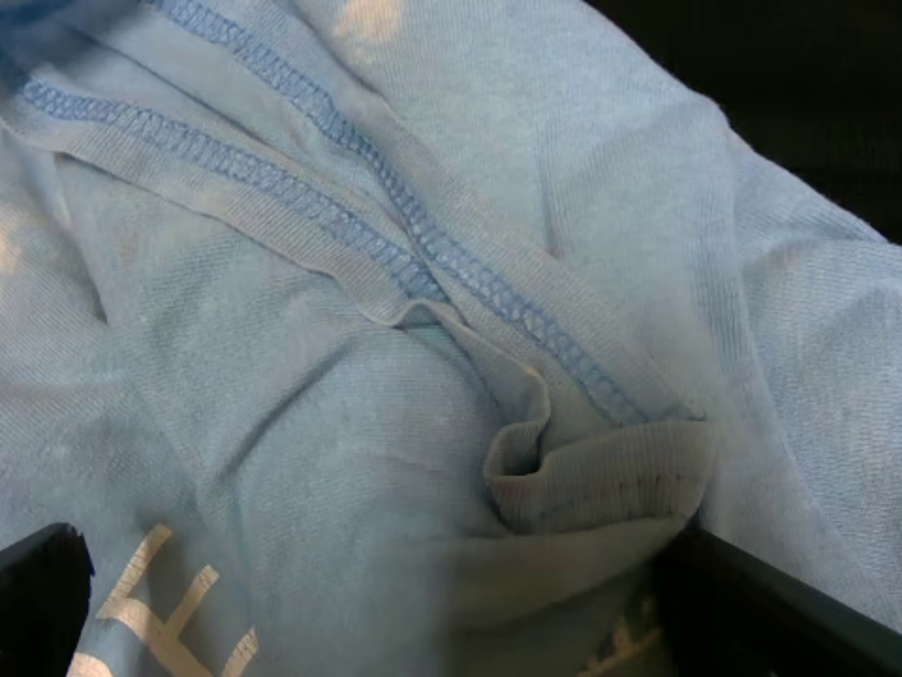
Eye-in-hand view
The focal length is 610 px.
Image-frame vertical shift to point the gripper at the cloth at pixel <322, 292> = Up.
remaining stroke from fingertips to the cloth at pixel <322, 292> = 3.9 cm.
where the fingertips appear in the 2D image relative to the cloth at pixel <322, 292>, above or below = Below.
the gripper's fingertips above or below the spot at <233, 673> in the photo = Above.
